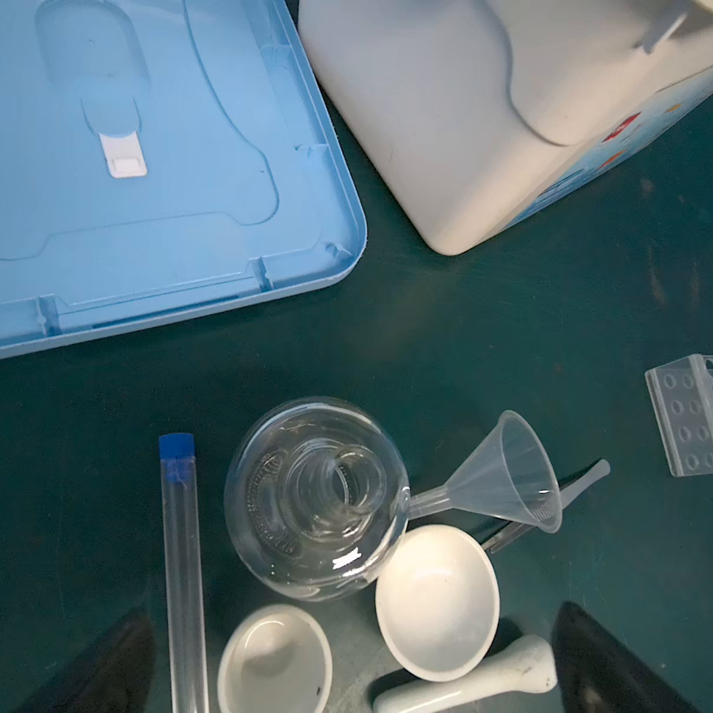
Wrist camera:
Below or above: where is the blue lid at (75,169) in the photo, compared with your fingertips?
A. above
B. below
A. above
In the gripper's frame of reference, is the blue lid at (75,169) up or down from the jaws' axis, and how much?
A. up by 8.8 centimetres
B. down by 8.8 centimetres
A. up by 8.8 centimetres
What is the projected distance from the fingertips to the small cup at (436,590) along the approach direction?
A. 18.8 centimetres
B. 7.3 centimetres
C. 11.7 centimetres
B. 7.3 centimetres
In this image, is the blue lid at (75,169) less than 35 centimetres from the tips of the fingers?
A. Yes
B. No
A. Yes
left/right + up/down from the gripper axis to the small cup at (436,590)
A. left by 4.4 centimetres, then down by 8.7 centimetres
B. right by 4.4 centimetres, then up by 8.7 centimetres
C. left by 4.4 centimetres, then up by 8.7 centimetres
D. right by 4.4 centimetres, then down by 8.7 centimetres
D. right by 4.4 centimetres, then down by 8.7 centimetres
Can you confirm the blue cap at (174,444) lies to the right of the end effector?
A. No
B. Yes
A. No
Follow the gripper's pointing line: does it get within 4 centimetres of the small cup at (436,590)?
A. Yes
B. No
B. No
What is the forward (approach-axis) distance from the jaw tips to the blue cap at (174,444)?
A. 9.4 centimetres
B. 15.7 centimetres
A. 9.4 centimetres
